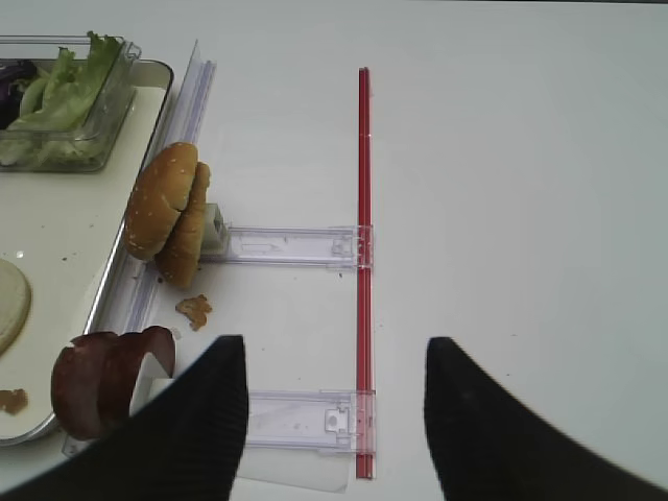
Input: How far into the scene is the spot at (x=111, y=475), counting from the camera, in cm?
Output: 6.7
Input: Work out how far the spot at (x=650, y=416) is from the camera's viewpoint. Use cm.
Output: 32.8
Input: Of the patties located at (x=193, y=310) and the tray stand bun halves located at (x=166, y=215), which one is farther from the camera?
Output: patties
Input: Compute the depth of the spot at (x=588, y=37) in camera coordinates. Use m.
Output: 0.565
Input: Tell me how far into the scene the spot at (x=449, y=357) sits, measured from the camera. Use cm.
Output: 10.4
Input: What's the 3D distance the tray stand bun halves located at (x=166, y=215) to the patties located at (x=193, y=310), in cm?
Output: 8.5
